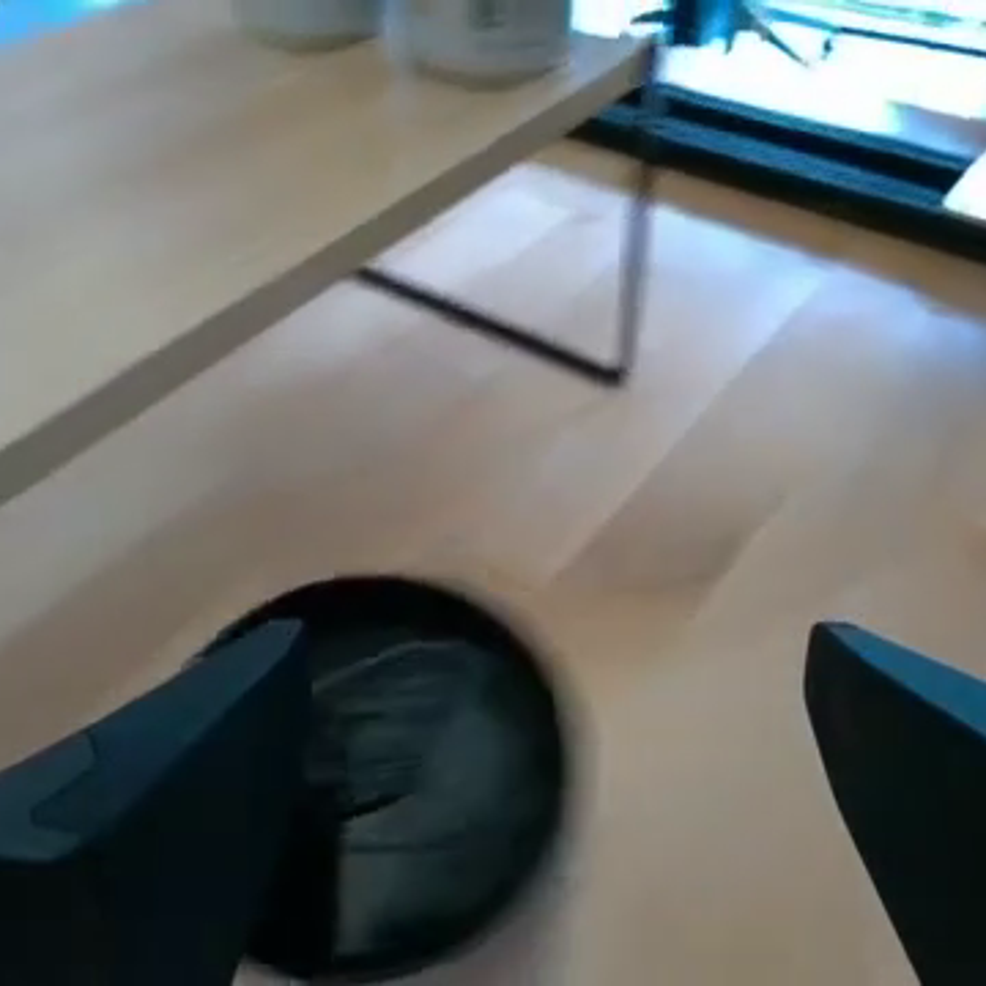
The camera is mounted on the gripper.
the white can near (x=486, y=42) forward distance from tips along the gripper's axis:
196 mm
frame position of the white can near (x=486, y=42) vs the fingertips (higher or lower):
higher
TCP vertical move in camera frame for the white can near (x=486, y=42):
up
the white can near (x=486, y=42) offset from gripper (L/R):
left: 7 mm
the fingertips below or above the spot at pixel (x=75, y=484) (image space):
below
